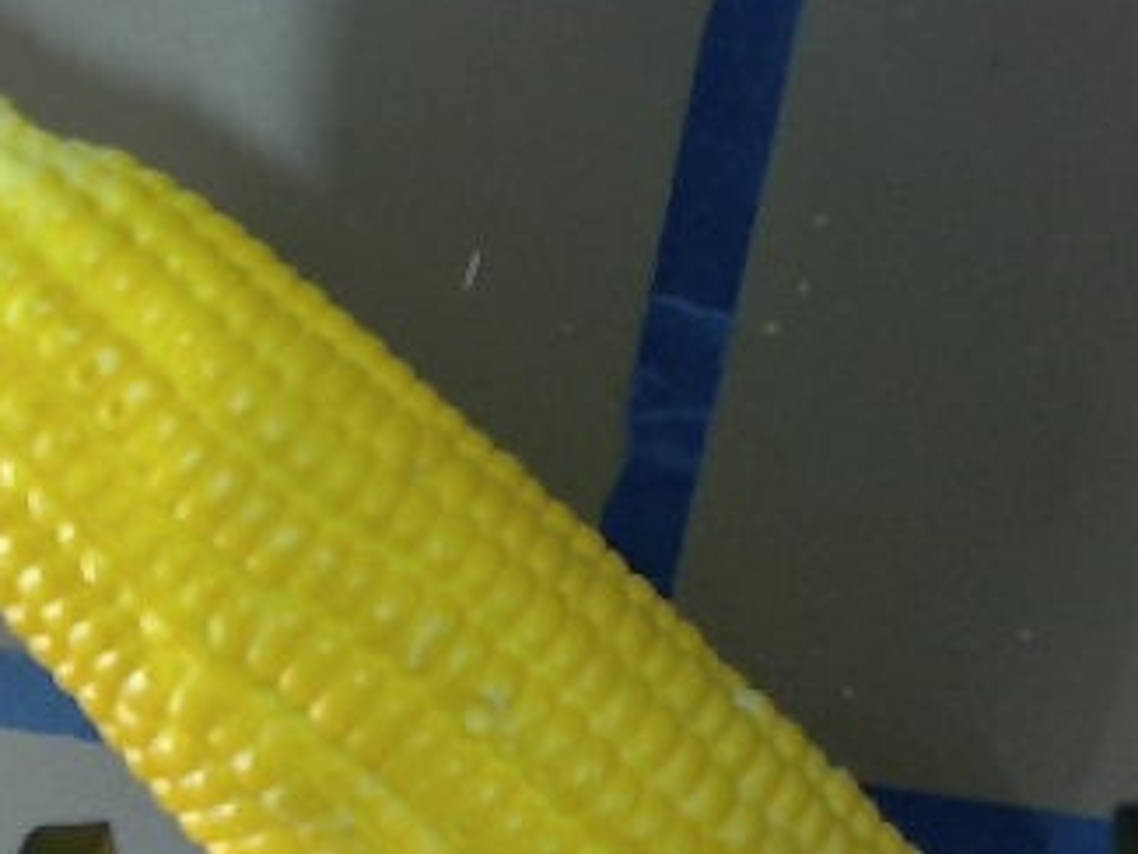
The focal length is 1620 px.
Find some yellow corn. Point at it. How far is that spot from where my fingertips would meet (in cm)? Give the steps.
Where the fingertips would meet: at (601, 851), depth ≈ 16.0 cm
Yellow corn: at (516, 813), depth ≈ 15.5 cm
Forward = object depth - fingertip depth = 15.5 - 16.0 = -0.5 cm
Right of the fingertips ≈ -0.8 cm
Down from the fingertips ≈ -0.5 cm
Total distance = sqrt(forward^2 + right^2 + down^2) = sqrt((-0.5)^2 + (-0.8)^2 + (-0.5)^2) = 1.1 cm
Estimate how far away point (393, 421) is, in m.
0.159
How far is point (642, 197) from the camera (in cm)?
18.3
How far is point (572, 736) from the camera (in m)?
0.156
